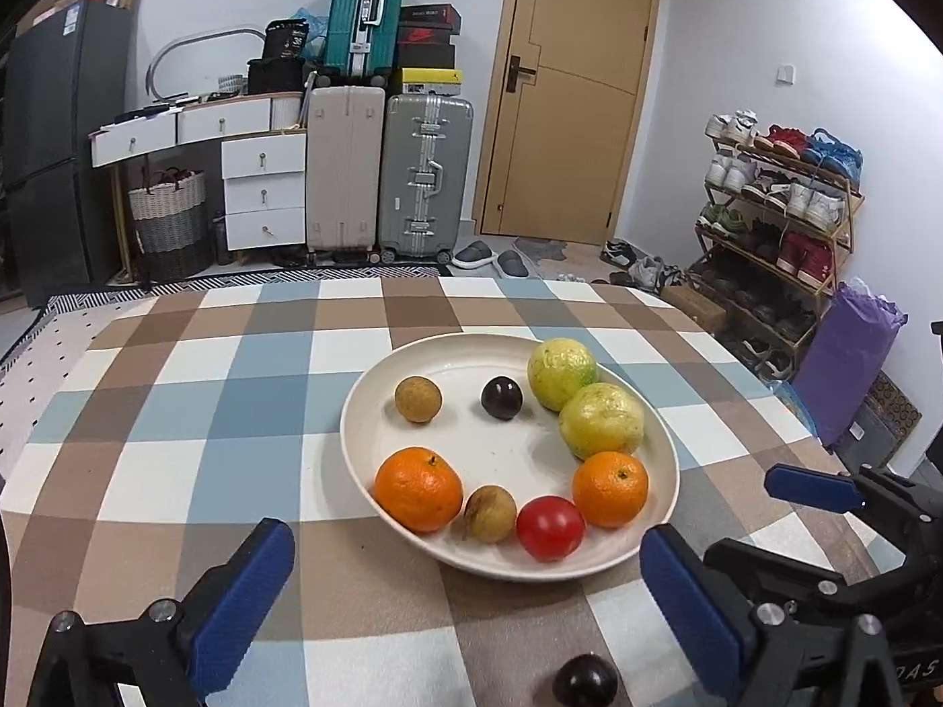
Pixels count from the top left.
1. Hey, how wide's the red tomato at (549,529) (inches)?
1.3 in
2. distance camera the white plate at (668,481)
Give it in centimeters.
22.8 cm
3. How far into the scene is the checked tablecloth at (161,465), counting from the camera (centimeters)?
21.1 cm
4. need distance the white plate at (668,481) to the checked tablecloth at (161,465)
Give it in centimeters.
31.9 cm
